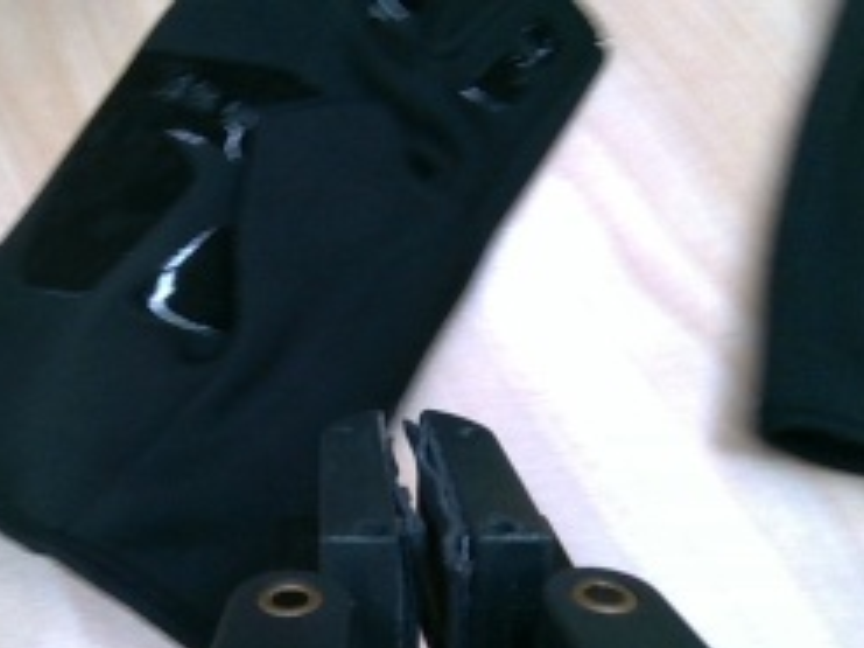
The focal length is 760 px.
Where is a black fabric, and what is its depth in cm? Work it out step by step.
Pixel: (211, 292)
Edge pixels: (81, 141), (420, 350)
Size in pixels = sqrt((420 - 81)**2 + (350 - 141)**2) = 398 px
Actual size ~ 8.9 cm
Depth = focal length * actual size / size in pixels = 760 * 8.9 / 398 = 17.0 cm
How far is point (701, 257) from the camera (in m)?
0.180
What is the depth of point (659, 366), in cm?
17.3
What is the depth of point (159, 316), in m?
0.154
